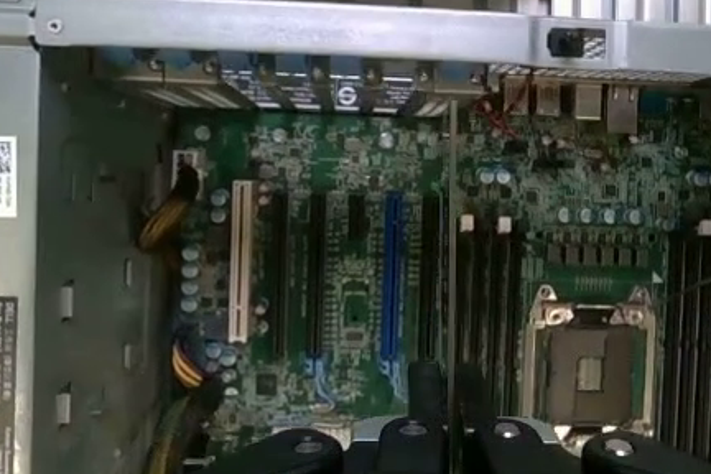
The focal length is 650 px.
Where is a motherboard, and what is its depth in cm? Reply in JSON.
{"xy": [318, 285], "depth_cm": 34.9}
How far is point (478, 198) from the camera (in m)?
0.364
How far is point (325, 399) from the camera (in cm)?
36.0
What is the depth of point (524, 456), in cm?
9.9
